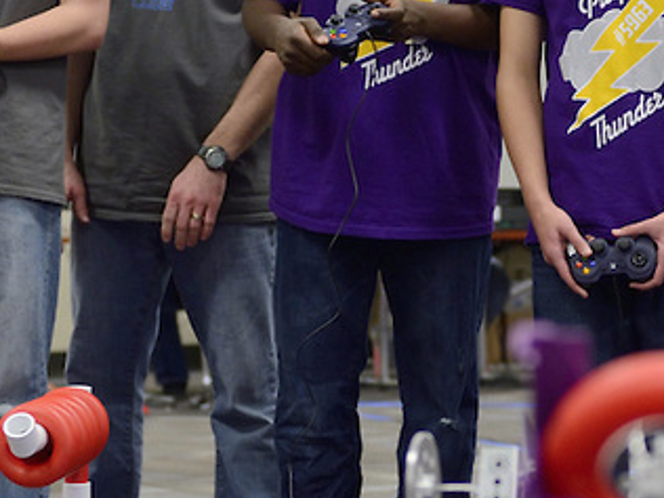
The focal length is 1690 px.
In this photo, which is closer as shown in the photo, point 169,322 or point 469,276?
point 469,276

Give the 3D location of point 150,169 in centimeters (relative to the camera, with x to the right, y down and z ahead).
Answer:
(-29, -13, 266)

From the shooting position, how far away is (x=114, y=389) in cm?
271

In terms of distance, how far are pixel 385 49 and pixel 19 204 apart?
575 millimetres

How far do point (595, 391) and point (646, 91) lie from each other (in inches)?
61.0

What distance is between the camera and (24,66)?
246 centimetres

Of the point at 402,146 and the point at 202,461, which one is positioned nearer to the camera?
the point at 402,146

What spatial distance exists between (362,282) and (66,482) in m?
0.50

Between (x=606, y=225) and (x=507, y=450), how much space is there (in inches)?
38.7

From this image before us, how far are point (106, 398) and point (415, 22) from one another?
0.87m

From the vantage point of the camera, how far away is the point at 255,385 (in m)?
2.67

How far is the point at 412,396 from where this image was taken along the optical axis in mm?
2306

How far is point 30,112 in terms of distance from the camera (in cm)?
245

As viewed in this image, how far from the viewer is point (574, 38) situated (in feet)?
7.25

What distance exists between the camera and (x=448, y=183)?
2.28m

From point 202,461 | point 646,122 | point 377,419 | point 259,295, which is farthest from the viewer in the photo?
point 377,419

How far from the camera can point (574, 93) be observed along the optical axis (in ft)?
7.22

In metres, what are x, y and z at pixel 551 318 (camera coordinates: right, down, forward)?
(0.28, 0.09, 2.18)

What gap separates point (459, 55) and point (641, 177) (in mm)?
329

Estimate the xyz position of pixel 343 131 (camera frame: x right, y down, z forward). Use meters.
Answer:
(0.02, -0.16, 2.31)

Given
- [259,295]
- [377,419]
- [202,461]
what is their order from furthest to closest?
[377,419]
[202,461]
[259,295]

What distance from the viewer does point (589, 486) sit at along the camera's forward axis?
2.25ft

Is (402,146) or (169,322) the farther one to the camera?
(169,322)
